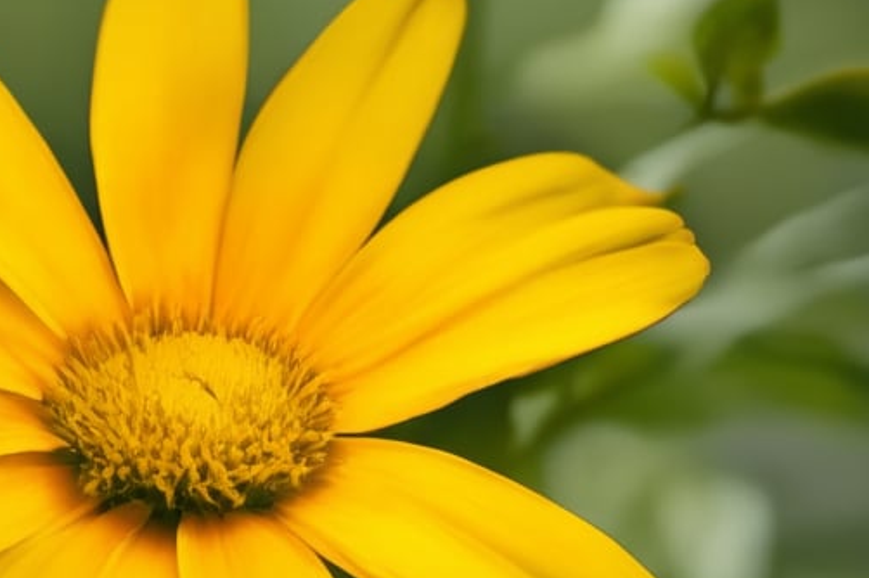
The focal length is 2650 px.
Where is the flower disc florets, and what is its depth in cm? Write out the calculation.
Pixel: (189, 417)
Edge pixels: (44, 404), (331, 430)
Apparent span = sqrt((331 - 44)**2 + (430 - 404)**2) = 288 px
Physical span ~ 1.6 cm
Distance = focal length * physical span / apparent span = 2650 * 1.6 / 288 = 14.7 cm
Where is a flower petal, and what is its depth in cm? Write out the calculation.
Pixel: (497, 286)
Edge pixels: (314, 359), (675, 215)
Apparent span = sqrt((675 - 314)**2 + (359 - 215)**2) = 389 px
Physical span ~ 2.2 cm
Distance = focal length * physical span / apparent span = 2650 * 2.2 / 389 = 15.0 cm
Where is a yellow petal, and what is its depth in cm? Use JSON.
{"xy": [170, 109], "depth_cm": 15.3}
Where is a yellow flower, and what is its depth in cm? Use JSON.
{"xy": [168, 414], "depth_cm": 14.3}
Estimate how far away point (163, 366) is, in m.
0.147
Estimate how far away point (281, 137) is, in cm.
15.4
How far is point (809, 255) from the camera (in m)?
0.166
